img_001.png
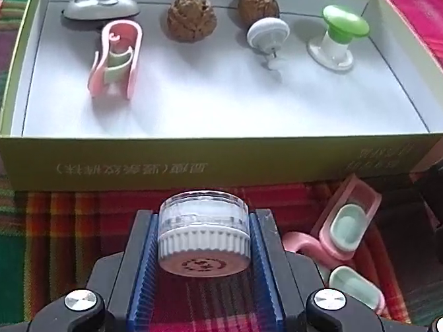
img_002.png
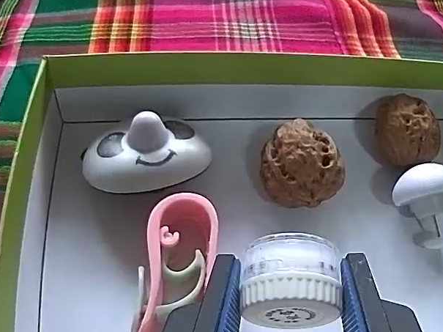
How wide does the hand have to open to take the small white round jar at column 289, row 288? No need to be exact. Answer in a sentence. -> The small white round jar at column 289, row 288 has a width of 25mm.
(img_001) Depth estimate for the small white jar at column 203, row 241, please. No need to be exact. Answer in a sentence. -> The distance between the camera and the small white jar at column 203, row 241 comes out to 104mm.
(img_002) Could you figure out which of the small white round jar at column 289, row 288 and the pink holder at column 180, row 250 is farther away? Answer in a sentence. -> Between the pink holder at column 180, row 250 and the small white round jar at column 289, row 288, the one that lies farther from the camera is the pink holder.
